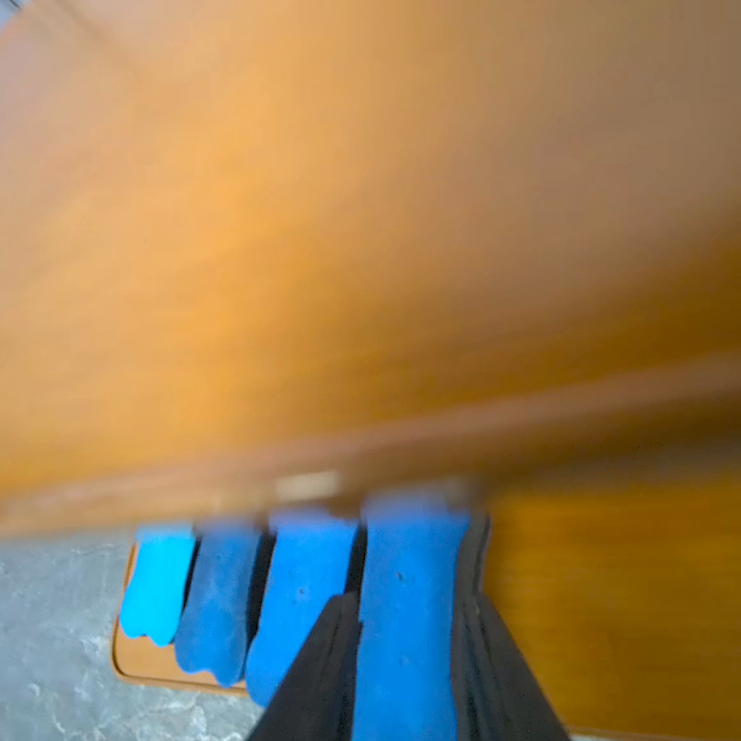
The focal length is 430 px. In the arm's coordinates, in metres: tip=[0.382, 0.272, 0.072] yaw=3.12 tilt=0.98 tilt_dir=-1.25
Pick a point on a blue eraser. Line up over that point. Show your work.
Blue eraser: pixel (407, 636)
Where the gripper would land: (457, 617)
Offset right in the image: about -0.013 m
Offset up in the image: about -0.005 m
Image right, in the arm's axes = (cos(yaw), sin(yaw)) = (cos(3.12), sin(3.12)) = (-1.000, 0.022)
Image up, in the arm's axes = (-sin(yaw), cos(yaw)) = (-0.022, -1.000)
Move = offset right * image right + offset up * image up = -0.013 * (-1.000, 0.022) + (-0.005) * (-0.022, -1.000) = (0.013, 0.005) m
New position = tip + move = (0.382, 0.272) + (0.013, 0.005) = (0.395, 0.277) m
Distance to move = sqrt(0.013^2 + 0.005^2) = 0.014 m
Already lined up (within 0.02 m)? 0.014 < 0.02, so yes
